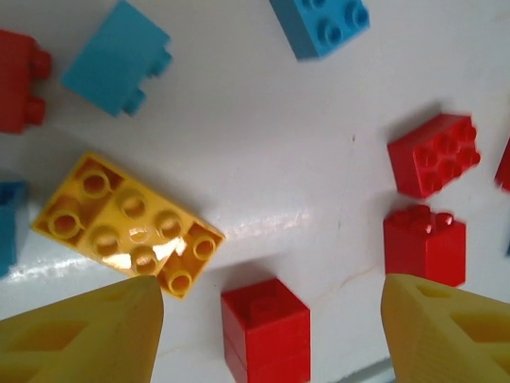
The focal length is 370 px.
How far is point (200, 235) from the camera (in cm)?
14.8
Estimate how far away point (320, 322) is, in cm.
21.0
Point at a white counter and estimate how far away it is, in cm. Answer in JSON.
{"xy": [274, 128], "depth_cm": 17.6}
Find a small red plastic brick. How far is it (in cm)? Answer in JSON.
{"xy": [265, 334], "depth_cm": 15.6}
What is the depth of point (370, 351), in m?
0.233
